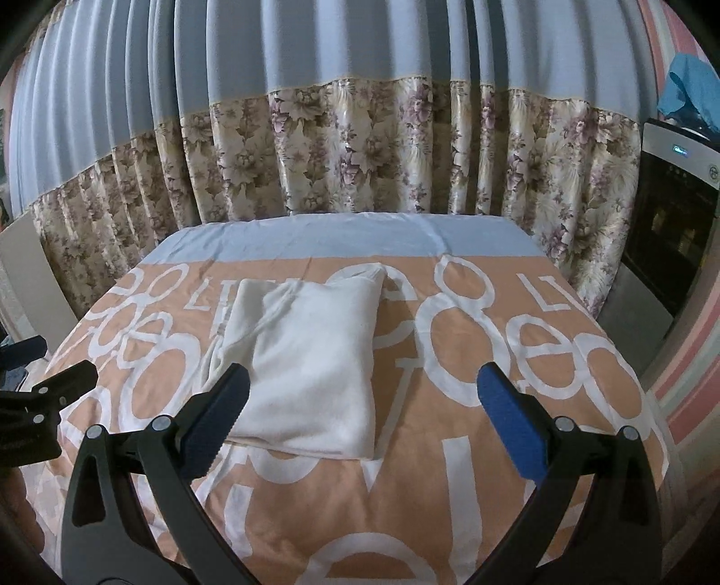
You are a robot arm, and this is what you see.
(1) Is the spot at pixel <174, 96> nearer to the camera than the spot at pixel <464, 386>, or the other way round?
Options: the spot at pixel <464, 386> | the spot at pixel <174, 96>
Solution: the spot at pixel <464, 386>
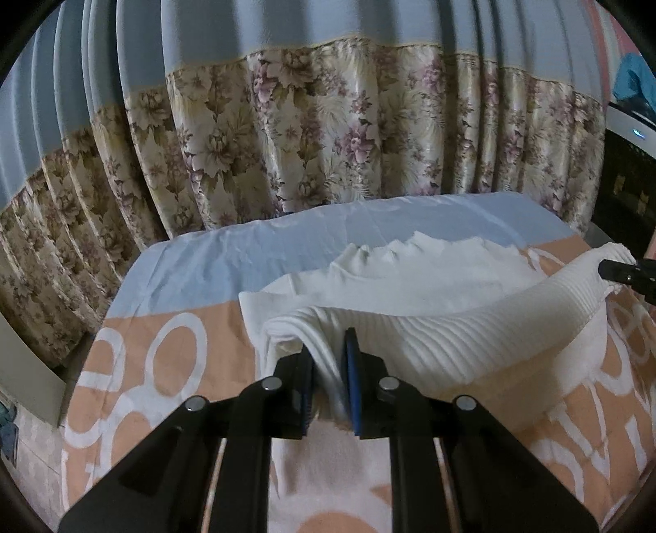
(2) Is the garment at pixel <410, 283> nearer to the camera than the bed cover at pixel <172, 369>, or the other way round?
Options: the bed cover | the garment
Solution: the bed cover
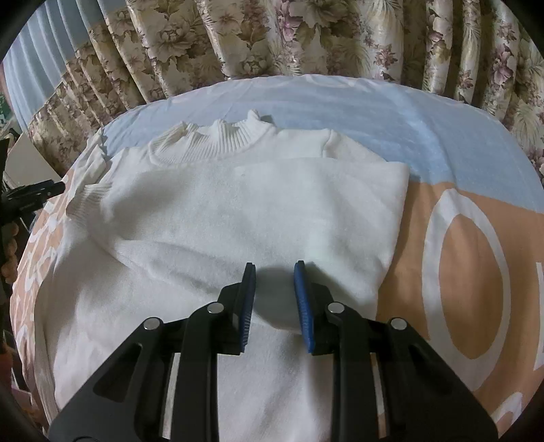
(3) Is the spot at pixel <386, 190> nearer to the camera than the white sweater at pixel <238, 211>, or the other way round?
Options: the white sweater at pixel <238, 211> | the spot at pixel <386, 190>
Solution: the spot at pixel <386, 190>
